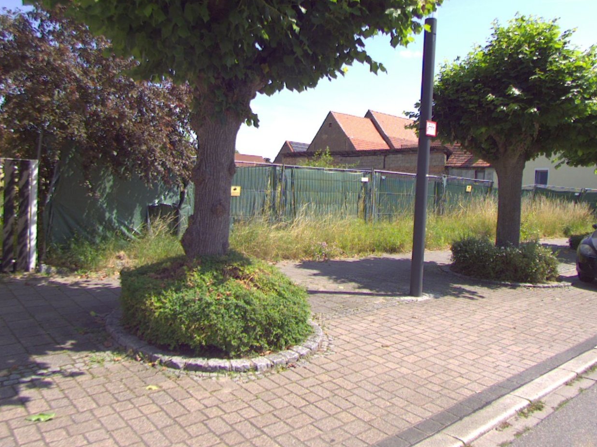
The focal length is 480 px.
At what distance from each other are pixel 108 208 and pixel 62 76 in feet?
7.16

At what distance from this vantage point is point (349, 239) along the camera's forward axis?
10874mm

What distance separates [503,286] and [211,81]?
600 centimetres

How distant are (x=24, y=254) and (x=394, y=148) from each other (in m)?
35.1

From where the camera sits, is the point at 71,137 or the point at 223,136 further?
the point at 71,137

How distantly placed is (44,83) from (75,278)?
120 inches

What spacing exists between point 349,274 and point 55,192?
489 cm

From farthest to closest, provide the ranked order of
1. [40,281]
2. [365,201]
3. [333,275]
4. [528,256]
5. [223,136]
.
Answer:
[365,201] → [528,256] → [333,275] → [40,281] → [223,136]

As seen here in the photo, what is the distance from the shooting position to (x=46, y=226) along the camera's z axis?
22.9 feet

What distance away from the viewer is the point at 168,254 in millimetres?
5124

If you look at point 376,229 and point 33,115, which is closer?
point 33,115

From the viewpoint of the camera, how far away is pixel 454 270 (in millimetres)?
9236

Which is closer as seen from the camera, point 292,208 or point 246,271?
point 246,271

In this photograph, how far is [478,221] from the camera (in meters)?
15.7

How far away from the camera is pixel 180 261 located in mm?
4859

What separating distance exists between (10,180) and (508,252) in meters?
7.92

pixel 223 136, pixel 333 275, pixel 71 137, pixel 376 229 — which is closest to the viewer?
pixel 223 136

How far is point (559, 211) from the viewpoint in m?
19.1

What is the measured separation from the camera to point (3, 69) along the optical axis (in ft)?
22.8

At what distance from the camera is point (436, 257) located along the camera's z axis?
11.1 metres

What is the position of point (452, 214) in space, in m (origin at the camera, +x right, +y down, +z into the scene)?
(5.12, -0.31, 16.44)

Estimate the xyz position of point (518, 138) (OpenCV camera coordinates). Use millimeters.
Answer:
(3893, -1456, 8704)

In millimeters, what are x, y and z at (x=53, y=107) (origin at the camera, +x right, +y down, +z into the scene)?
(-3552, -1616, 6732)
